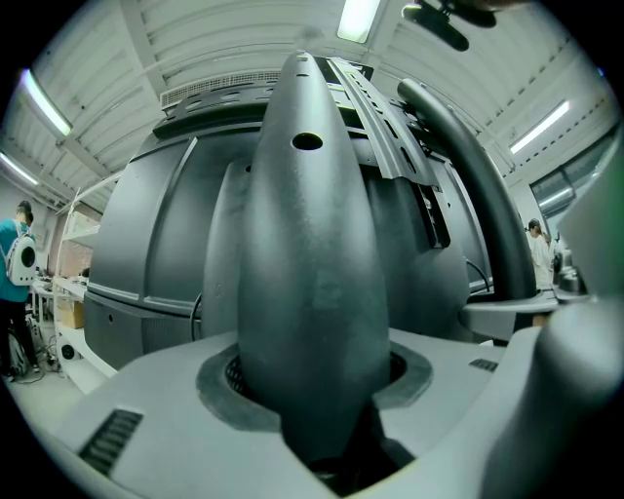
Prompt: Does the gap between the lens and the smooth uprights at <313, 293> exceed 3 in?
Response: no

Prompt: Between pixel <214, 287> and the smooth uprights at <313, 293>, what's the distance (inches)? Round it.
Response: 5 in

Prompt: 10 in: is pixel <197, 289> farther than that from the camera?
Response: no

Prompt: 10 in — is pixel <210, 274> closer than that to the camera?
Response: yes

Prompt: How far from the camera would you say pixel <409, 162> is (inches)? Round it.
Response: 5 in

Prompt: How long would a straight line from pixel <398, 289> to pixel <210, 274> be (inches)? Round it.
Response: 8 in

